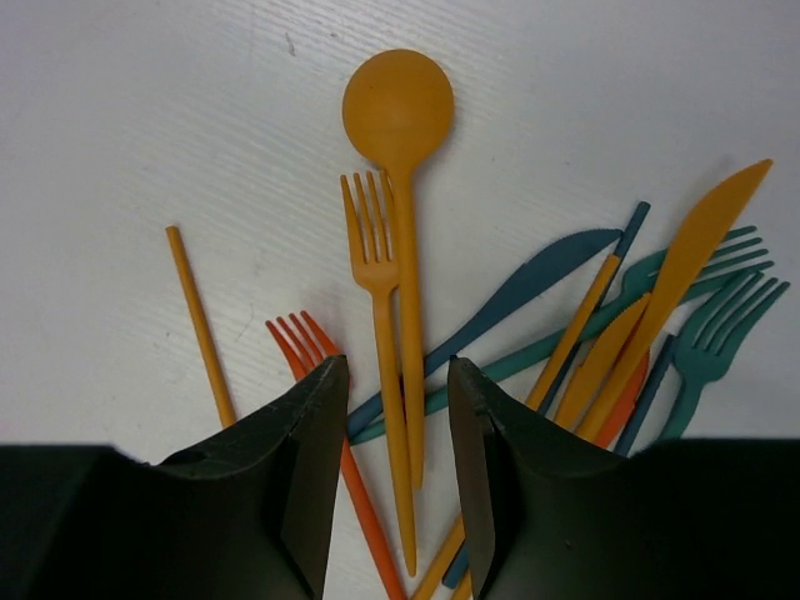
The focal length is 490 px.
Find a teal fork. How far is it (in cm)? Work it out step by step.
Location: (718, 328)
Opposite edges: (681, 330), (729, 365)
Apparent span = √((729 - 681)² + (365 - 330)²) = 59 px
Actual span ≈ 2.4 cm
Distance = focal length × actual span / apparent span = 490 × 2.4 / 59 = 19.9 cm
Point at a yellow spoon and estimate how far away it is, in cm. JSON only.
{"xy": [398, 109], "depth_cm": 18.0}
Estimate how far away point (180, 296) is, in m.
0.213
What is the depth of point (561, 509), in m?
0.047
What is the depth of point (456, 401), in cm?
12.6
